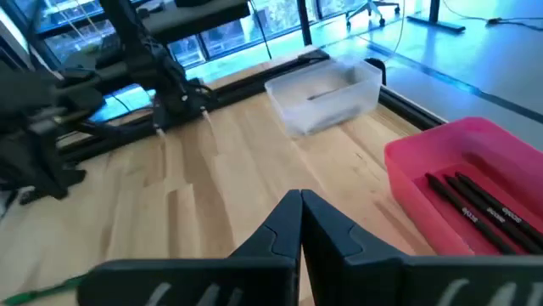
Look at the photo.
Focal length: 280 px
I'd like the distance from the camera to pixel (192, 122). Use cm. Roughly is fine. 62
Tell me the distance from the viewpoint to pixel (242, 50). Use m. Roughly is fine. 3.54
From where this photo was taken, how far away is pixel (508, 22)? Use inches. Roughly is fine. 98
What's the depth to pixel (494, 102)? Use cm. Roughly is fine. 173
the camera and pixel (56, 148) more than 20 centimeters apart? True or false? True
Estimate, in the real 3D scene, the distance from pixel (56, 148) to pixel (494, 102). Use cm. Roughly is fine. 219
